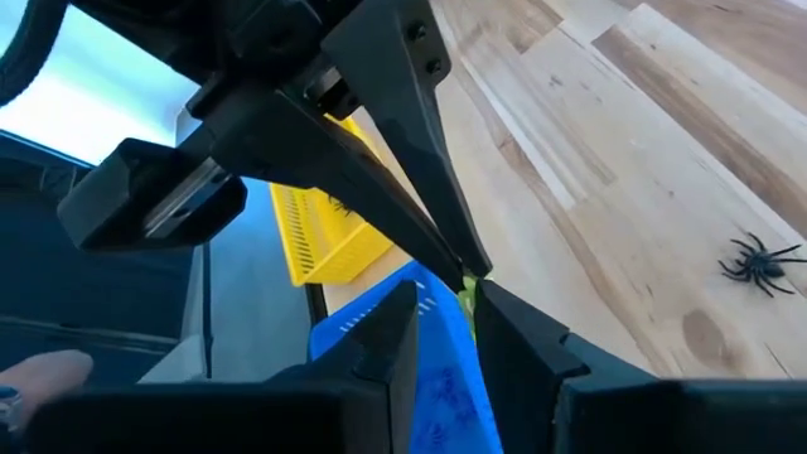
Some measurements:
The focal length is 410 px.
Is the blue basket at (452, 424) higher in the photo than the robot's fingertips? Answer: No
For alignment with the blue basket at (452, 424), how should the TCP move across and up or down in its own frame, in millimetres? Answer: Right: 17 mm, then down: 167 mm
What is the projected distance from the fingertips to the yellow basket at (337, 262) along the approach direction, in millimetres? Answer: 208 mm
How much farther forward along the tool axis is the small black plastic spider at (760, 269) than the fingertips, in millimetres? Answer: 92 mm
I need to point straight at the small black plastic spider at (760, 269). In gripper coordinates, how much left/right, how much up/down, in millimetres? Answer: Right: 169 mm, then down: 38 mm
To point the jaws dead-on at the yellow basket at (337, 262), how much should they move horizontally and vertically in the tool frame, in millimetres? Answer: Left: 71 mm, then down: 90 mm
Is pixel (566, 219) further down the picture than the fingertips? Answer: No
